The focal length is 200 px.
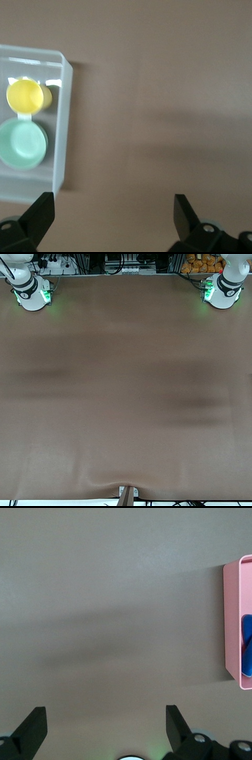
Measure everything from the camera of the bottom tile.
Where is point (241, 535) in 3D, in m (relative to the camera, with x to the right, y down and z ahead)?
(0.294, -0.250, 0.521)

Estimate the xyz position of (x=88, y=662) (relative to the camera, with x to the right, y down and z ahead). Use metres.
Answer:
(-0.114, 0.087, 0.615)

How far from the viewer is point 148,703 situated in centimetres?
64.5

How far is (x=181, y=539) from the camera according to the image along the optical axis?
0.525m

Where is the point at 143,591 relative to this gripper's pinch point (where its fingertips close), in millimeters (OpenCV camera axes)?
(63, -178, 397)

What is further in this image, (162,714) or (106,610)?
(162,714)

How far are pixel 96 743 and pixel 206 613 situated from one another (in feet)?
1.824

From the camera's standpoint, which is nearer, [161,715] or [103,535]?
[103,535]

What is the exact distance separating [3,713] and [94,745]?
0.326 m

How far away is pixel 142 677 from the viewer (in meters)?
0.624

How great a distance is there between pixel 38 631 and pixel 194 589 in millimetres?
462

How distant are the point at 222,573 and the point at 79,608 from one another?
0.402 meters

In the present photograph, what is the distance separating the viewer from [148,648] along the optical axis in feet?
1.971

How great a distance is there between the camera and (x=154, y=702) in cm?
64.4

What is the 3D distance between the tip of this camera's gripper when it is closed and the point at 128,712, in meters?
0.529

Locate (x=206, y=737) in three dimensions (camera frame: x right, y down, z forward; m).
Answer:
(0.041, 0.053, 0.104)

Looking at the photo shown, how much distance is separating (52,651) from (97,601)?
0.208m

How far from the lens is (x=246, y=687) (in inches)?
20.57

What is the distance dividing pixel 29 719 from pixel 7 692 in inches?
24.77

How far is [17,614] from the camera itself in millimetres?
584

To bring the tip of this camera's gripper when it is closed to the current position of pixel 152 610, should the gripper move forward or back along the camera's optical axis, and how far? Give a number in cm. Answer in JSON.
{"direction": "forward", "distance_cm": 40.9}

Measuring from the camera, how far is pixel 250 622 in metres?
0.554

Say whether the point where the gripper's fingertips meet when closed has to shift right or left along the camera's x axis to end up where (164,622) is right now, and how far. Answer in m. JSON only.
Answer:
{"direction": "right", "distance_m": 0.124}

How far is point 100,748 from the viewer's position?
69.3 cm

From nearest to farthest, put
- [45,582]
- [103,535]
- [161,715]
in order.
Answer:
[103,535], [45,582], [161,715]

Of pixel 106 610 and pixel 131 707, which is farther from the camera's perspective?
pixel 131 707

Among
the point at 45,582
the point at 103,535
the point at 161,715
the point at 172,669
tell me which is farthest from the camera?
the point at 161,715
